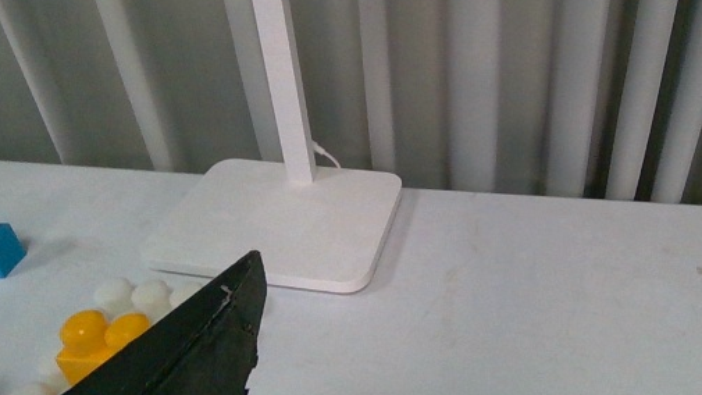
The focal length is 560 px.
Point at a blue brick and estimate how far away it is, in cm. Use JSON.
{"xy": [7, 252], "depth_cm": 50.2}
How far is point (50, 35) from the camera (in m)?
0.639
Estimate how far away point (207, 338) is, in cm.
7.8
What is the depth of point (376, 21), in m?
0.560
